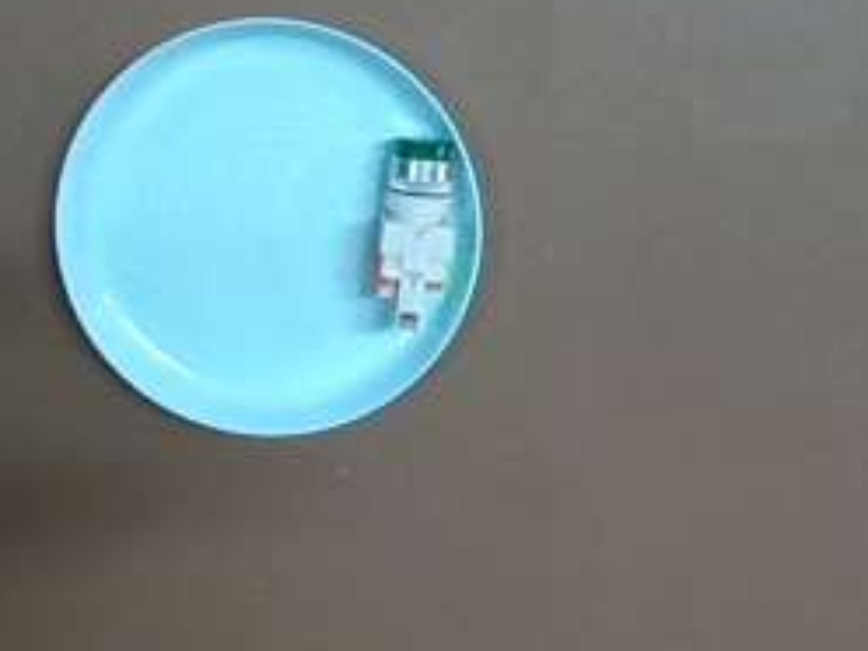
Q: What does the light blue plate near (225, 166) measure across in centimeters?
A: In reality, the light blue plate near (225, 166) is 18.4 centimetres wide.
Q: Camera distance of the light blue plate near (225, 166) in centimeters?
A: Along the camera's viewing axis, the light blue plate near (225, 166) is 59.1 centimetres out.
